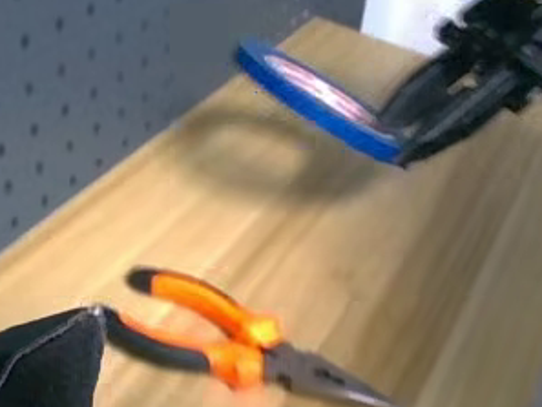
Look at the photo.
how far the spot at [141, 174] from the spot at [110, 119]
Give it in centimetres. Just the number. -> 4.1
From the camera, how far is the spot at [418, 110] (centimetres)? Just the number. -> 42.4
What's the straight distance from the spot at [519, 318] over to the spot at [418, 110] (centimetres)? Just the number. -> 13.3
